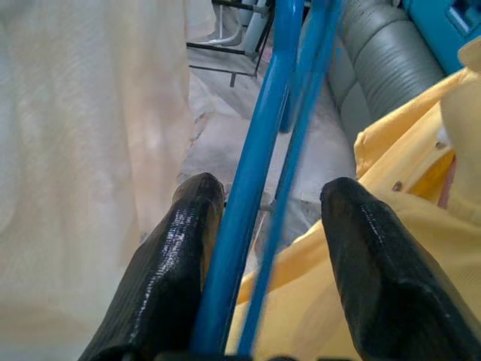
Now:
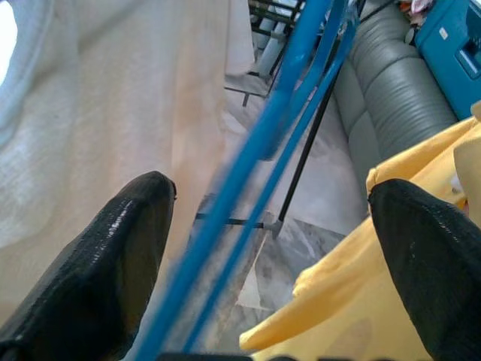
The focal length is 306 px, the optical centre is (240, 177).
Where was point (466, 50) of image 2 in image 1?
[456, 7]
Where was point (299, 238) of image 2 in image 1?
[297, 216]
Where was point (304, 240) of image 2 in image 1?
[302, 218]
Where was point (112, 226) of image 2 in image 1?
on the gripper
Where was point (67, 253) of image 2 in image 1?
on the gripper
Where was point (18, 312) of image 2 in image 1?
on the gripper
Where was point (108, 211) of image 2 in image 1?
on the gripper
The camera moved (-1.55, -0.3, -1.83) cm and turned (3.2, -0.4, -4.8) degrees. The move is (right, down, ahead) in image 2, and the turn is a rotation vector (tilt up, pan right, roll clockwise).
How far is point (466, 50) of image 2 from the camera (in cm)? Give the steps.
Match in image 1: (456, 7)
Lens distortion: small
Without the rotation = (456, 7) rotated by (-3.2, 0.4, 4.8) degrees = (466, 46)
Disparity in y = 46 − 50 = -4 px, too small to triangulate
Depth ≈ 99.3 cm
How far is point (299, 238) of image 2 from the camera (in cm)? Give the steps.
Match in image 1: (297, 216)
Lens distortion: small
Without the rotation = (297, 216) rotated by (-3.2, 0.4, 4.8) degrees = (296, 238)
Disparity in x = 296 − 299 = -3 px, too small to triangulate
Depth ≈ 97.3 cm
